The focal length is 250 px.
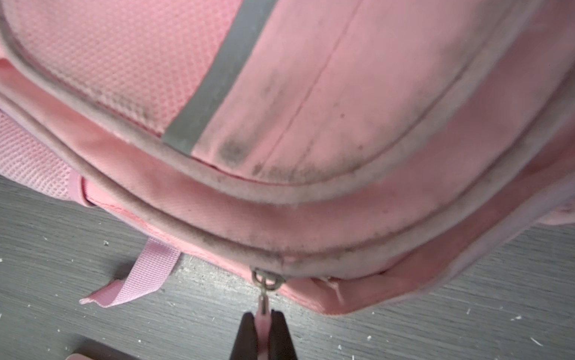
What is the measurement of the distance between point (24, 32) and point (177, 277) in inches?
6.32

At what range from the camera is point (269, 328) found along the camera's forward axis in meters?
0.08

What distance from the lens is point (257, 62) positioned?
3.02 inches

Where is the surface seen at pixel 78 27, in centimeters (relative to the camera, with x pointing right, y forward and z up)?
(-7.3, 8.0, 4.9)

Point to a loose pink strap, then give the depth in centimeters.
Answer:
(137, 280), 17.5 centimeters

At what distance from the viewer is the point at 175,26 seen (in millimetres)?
78

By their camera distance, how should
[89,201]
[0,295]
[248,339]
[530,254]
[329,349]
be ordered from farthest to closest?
[0,295]
[329,349]
[530,254]
[89,201]
[248,339]

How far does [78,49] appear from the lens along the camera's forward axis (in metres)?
0.08

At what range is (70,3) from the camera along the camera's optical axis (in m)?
0.08

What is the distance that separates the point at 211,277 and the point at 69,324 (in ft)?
0.49

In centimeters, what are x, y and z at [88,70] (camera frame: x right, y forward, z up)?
(-6.8, 8.0, 3.5)

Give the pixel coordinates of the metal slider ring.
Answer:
(267, 280)

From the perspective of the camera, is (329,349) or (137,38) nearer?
(137,38)

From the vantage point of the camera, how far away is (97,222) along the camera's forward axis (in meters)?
0.19

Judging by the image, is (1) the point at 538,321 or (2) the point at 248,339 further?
(1) the point at 538,321

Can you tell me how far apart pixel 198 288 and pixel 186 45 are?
0.17m

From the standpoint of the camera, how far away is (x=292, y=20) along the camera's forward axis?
0.252ft

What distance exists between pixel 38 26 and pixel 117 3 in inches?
1.32

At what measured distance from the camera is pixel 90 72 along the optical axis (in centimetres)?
8.0
